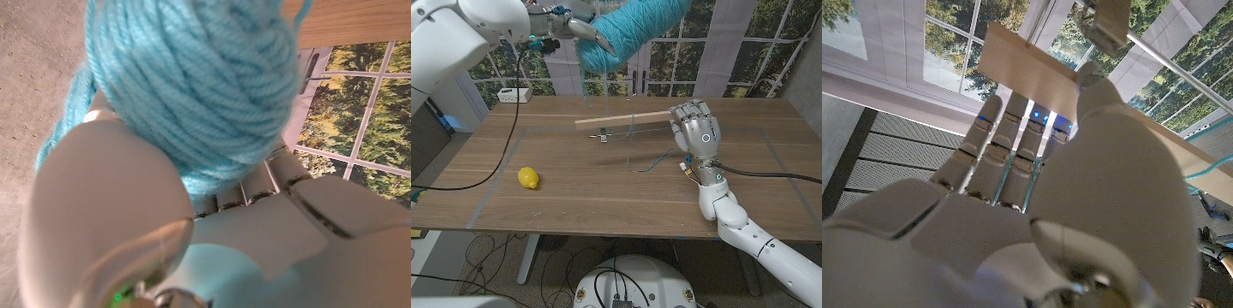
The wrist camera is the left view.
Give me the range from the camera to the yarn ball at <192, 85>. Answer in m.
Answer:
0.068 m
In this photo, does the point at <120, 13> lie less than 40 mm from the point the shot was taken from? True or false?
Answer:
false
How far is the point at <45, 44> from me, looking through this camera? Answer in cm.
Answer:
67.6 cm
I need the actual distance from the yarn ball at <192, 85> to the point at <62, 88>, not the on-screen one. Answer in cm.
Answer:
90.6 cm
